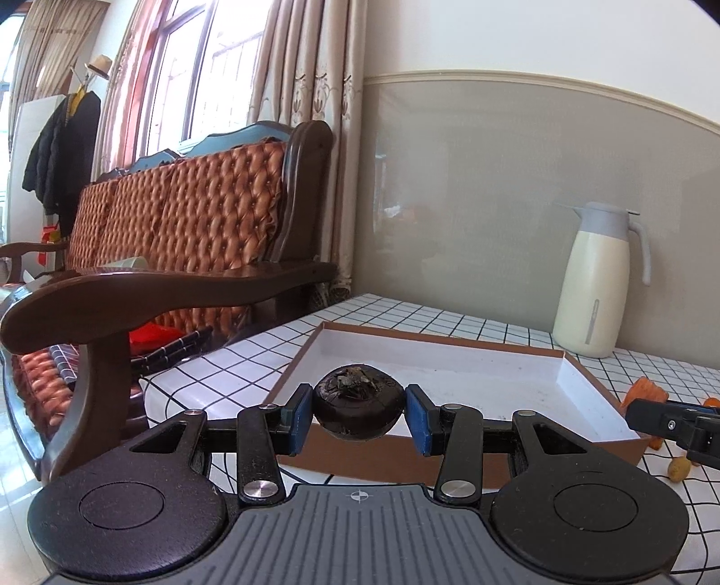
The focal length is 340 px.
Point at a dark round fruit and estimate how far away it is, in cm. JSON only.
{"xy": [358, 403], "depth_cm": 13.6}
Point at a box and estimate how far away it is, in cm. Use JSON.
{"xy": [496, 378], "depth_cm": 39.8}
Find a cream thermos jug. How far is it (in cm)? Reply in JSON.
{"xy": [593, 295], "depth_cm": 47.2}
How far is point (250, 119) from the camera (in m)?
0.793
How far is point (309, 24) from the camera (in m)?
0.653
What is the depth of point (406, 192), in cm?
74.0
